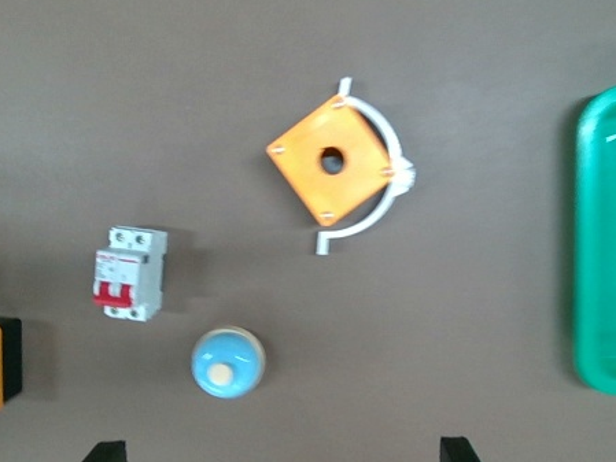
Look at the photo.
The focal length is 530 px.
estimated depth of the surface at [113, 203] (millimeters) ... 492
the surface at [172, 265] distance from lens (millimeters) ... 493
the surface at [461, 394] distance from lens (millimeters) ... 483
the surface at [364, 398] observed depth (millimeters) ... 490
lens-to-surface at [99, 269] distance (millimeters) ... 431
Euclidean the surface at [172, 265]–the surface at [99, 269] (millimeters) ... 75
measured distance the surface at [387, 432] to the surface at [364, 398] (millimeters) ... 40
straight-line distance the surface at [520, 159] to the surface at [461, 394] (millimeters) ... 219
